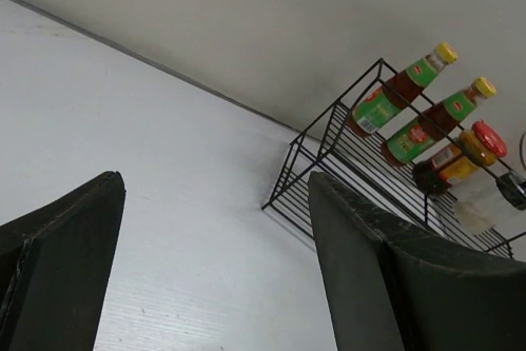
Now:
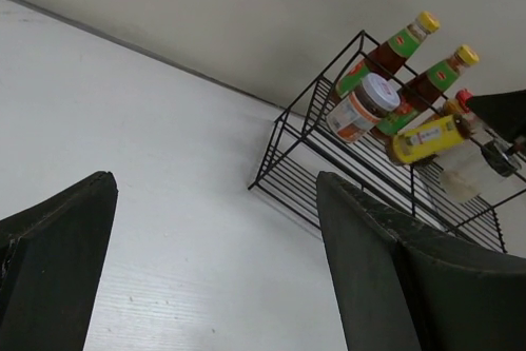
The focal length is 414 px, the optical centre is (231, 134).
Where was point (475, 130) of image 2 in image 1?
[491, 161]
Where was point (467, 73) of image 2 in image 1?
[484, 104]
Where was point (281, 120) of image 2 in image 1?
[297, 143]
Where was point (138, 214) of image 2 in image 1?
[154, 227]
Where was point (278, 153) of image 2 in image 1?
[293, 175]
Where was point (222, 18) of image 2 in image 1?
[244, 41]
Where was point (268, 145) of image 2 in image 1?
[283, 167]
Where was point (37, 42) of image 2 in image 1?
[66, 56]
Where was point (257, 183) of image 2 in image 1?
[271, 204]
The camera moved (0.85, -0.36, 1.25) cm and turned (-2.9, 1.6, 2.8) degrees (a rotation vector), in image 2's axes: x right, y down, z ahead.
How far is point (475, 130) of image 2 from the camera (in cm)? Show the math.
Match in image 1: (491, 161)
Lens distortion: small
Without the rotation = (491, 161) rotated by (2.9, -1.6, -2.8) degrees = (475, 128)
Disparity in y = 128 − 130 = -2 px, too small to triangulate
Depth ≈ 51.2 cm
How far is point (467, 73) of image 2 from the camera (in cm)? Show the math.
Match in image 1: (484, 104)
Lens distortion: small
Without the rotation = (484, 104) rotated by (2.9, -1.6, -2.8) degrees = (468, 72)
Disparity in x = 468 − 467 = 1 px, too small to triangulate
Depth ≈ 85.7 cm
